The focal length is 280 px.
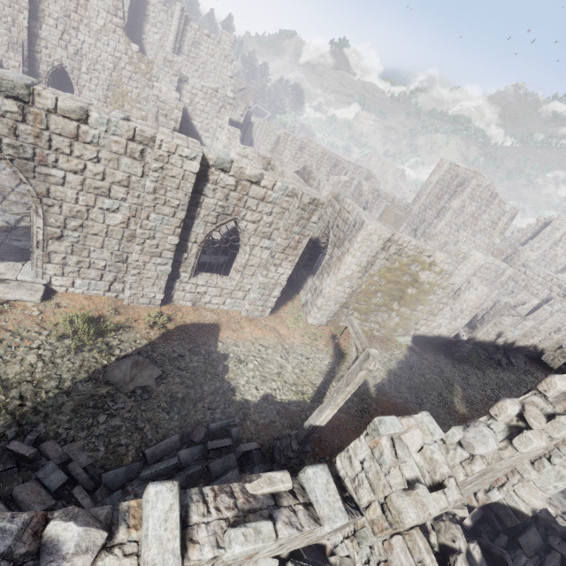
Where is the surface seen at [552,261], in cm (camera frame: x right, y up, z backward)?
(2895, 233, -3042)

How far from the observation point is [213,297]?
41.6 feet

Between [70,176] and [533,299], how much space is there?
2651 cm

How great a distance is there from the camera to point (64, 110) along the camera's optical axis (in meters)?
7.32

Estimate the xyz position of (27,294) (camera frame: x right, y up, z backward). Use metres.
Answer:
(-8.40, -0.39, -9.31)

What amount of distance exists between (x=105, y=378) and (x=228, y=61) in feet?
99.2

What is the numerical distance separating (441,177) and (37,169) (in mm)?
37851

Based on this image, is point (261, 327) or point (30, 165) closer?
point (30, 165)

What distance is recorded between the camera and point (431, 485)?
194 inches

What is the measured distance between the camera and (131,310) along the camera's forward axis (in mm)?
10914

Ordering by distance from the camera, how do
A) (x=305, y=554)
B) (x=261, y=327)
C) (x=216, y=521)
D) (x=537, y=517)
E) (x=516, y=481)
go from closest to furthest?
(x=216, y=521) < (x=305, y=554) < (x=516, y=481) < (x=537, y=517) < (x=261, y=327)

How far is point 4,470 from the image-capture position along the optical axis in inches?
221

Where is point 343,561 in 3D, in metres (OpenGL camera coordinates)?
(1.13, -5.19, -5.28)

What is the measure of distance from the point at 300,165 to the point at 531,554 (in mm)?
33690

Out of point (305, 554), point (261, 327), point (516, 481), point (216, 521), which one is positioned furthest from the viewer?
point (261, 327)

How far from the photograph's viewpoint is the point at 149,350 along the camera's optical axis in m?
9.75

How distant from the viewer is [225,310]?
13312mm

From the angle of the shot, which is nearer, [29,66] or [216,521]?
[216,521]

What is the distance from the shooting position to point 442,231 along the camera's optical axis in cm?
3225

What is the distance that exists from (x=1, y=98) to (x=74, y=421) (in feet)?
26.6

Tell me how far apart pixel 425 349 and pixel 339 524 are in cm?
1654

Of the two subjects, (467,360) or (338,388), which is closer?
(338,388)

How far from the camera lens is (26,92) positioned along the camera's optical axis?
6906mm
